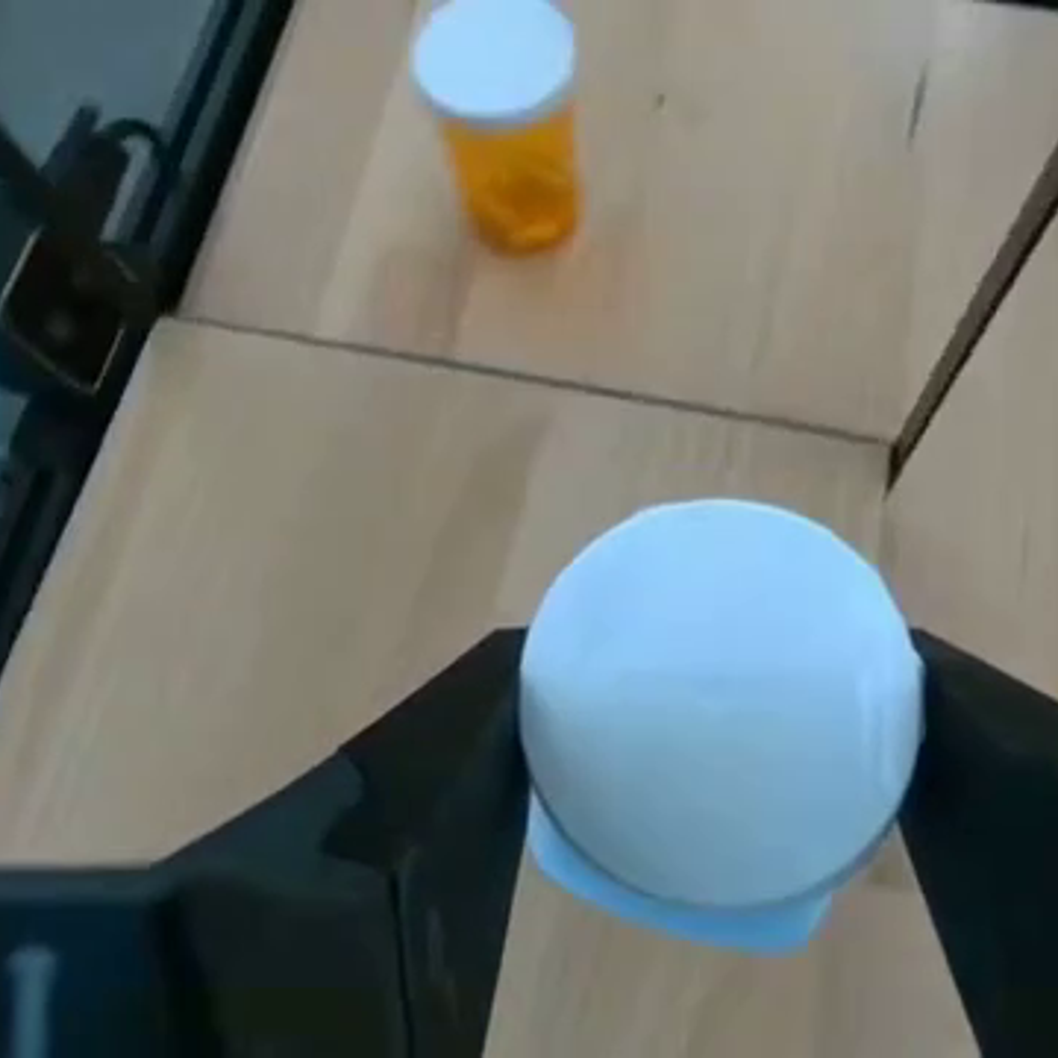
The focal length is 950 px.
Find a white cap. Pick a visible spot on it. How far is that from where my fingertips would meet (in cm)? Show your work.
Where the fingertips would meet: at (713, 691), depth ≈ 10.9 cm
White cap: at (492, 48), depth ≈ 25.4 cm
Forward = object depth - fingertip depth = 25.4 - 10.9 = 14.5 cm
Right of the fingertips ≈ -4.5 cm
Down from the fingertips ≈ -14.8 cm
Total distance = sqrt(forward^2 + right^2 + down^2) = sqrt(14.5^2 + (-4.5)^2 + (-14.8)^2) = 21.2 cm
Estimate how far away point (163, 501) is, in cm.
23.3
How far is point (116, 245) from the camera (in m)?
0.29
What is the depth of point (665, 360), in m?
0.29
